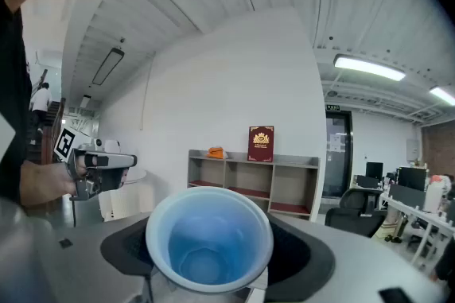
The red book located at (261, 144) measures 6.3 in across.
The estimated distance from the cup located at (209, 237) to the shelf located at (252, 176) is 31.3 in.
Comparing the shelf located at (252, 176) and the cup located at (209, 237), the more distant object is the shelf.
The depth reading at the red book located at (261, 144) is 28.4 in.
